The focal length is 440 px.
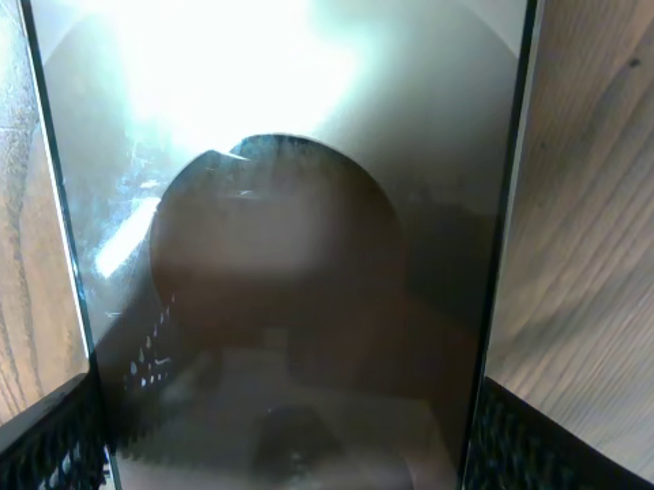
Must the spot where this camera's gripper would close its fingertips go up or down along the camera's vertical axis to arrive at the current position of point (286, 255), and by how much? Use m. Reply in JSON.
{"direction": "up", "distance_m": 0.032}

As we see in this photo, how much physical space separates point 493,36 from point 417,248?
3.6cm

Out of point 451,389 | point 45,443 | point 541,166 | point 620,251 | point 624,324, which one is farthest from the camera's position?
point 624,324

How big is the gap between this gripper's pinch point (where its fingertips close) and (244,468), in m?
0.018

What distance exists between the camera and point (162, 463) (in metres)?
0.093

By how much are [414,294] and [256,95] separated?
0.150 feet

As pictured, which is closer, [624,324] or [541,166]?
[541,166]

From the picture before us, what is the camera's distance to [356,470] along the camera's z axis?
0.096 meters

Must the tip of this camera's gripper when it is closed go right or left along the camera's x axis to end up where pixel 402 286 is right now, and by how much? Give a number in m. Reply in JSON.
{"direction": "right", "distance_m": 0.022}

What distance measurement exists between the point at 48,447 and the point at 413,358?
6.4 cm

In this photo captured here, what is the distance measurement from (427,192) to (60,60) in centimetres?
6.5

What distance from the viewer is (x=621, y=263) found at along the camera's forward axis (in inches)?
10.28

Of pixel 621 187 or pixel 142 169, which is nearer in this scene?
pixel 142 169

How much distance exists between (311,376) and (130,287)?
0.129 feet

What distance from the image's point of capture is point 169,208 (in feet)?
0.255

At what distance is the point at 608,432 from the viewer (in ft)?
1.228

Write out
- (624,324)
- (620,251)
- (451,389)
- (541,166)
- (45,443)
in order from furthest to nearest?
(624,324)
(620,251)
(541,166)
(451,389)
(45,443)

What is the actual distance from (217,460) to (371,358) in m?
0.041

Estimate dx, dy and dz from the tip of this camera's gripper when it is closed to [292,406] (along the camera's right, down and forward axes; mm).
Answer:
(1, -1, -4)

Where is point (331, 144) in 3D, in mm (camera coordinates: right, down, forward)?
(1, -17, 76)

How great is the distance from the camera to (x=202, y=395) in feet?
0.291

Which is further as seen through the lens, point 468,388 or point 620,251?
point 620,251

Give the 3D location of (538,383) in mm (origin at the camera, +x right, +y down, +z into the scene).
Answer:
(145, 95, 314)

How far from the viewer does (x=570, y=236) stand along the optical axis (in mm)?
241

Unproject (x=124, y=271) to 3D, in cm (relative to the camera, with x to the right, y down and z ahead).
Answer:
(-3.8, 0.5, 8.1)

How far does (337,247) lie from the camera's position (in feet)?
0.267

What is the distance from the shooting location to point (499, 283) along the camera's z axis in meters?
0.251
